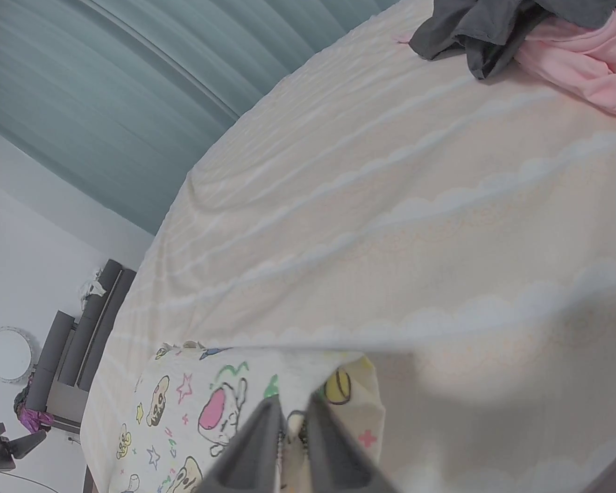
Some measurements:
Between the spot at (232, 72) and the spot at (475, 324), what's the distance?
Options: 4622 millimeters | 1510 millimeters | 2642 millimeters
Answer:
1510 millimeters
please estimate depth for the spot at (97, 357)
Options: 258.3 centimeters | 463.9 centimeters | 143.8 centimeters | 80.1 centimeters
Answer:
143.8 centimeters
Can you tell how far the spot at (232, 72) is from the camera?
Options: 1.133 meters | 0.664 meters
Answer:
1.133 meters
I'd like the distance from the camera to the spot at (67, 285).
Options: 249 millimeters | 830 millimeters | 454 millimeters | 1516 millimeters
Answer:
1516 millimeters
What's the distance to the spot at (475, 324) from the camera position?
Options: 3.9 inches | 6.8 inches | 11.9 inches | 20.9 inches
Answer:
3.9 inches
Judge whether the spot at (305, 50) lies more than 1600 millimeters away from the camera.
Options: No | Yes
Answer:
No
